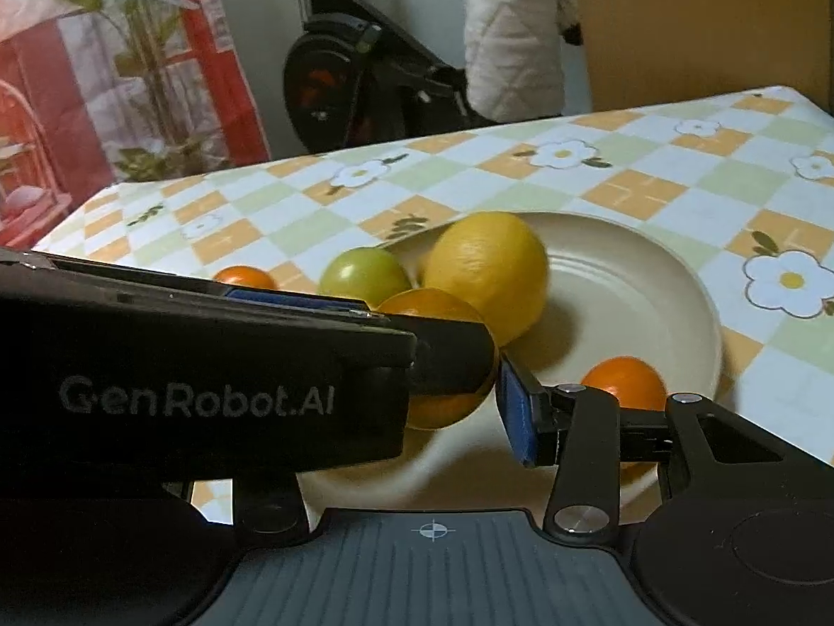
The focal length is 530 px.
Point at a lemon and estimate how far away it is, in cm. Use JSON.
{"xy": [488, 258], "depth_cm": 20.8}
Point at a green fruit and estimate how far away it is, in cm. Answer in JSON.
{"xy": [366, 274], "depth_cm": 24.0}
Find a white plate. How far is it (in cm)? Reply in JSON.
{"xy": [622, 296], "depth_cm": 23.8}
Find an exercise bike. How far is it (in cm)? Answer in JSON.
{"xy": [358, 79], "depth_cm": 124.6}
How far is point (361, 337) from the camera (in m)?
0.065
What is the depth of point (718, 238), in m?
0.269
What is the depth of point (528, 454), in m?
0.102
